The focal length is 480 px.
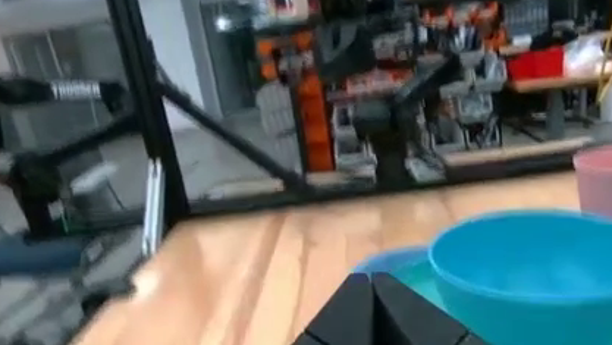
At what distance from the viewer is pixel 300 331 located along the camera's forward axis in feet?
1.375

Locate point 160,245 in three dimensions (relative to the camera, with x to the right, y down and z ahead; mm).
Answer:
(-206, 105, 675)

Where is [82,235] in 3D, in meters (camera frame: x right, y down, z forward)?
(-0.372, 0.106, 0.796)

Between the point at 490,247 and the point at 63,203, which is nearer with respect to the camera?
the point at 490,247

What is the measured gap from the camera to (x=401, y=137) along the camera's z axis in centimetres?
72.1

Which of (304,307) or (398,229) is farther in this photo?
(398,229)

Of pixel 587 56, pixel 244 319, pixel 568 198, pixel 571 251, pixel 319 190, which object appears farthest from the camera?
pixel 587 56

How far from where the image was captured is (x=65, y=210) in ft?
2.692

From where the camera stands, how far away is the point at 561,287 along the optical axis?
360 mm

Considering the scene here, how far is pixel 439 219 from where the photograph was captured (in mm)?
608

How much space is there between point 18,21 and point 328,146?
311.0 cm

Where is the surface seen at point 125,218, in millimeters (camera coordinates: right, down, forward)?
(-297, 76, 789)

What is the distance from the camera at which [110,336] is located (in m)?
0.461

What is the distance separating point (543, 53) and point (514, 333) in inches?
79.77

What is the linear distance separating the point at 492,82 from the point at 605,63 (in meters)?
0.487

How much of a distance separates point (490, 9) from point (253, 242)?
1.749 m

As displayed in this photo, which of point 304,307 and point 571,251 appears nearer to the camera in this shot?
point 571,251

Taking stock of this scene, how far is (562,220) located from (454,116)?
6.071 ft

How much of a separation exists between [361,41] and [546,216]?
316 millimetres

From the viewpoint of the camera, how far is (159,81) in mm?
724

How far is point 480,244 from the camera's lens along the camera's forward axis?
1.260 feet

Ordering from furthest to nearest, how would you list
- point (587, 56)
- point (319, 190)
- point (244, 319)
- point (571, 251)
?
point (587, 56), point (319, 190), point (244, 319), point (571, 251)

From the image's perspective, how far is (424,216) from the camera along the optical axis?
2.059ft
